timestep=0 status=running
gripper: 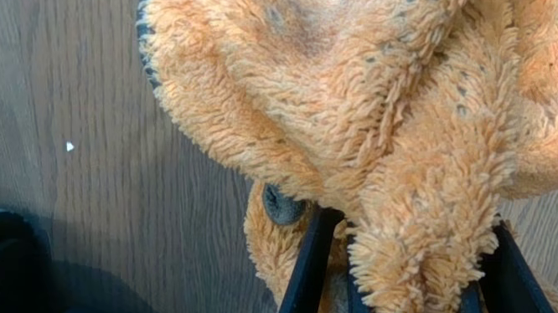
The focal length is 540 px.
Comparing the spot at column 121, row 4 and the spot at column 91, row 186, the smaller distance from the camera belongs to the spot at column 121, row 4.
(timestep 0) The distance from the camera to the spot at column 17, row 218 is 0.500m.
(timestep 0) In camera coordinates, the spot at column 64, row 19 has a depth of 0.451m.
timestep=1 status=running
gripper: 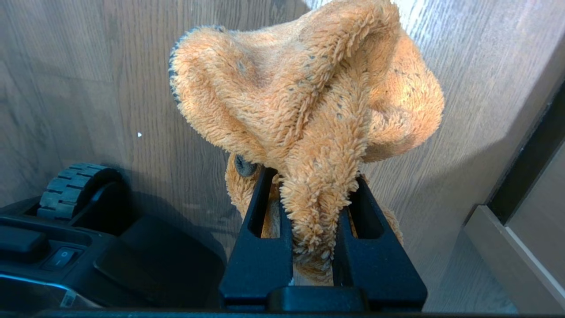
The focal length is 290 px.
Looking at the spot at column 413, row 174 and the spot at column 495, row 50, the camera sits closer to the spot at column 495, row 50.
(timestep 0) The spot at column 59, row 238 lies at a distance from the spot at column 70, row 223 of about 0.022m.
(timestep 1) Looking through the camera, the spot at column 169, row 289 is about 0.380m away.
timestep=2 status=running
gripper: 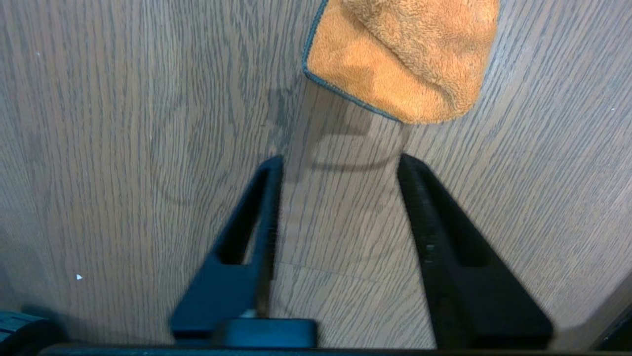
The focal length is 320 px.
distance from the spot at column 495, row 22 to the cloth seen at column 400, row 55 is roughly 0.066m
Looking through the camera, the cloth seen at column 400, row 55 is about 0.217m away.
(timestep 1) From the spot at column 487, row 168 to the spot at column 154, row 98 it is 0.545m.
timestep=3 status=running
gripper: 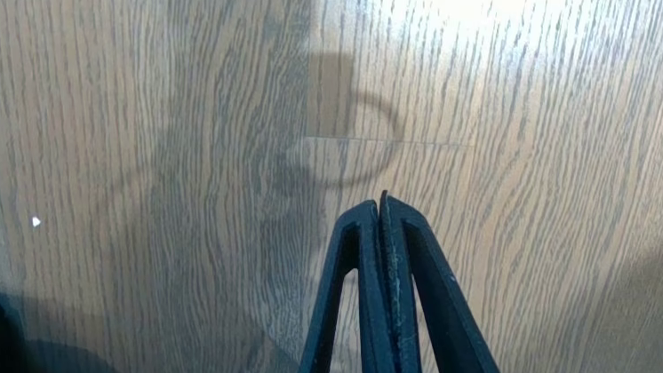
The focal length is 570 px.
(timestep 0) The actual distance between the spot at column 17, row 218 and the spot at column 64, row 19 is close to 0.180m.
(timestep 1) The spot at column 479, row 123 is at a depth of 0.420m.
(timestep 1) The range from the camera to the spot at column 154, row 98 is 0.441m.
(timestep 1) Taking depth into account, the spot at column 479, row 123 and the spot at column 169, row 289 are 0.506m apart.
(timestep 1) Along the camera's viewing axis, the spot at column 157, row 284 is 0.364m out.
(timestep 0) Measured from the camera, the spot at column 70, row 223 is 0.524m away.
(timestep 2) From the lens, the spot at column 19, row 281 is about 0.383m away.
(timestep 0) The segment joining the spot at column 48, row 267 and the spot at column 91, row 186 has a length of 0.109m.
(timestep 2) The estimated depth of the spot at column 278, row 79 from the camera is 0.258m.
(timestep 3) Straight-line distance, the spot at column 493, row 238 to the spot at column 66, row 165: 0.345m.
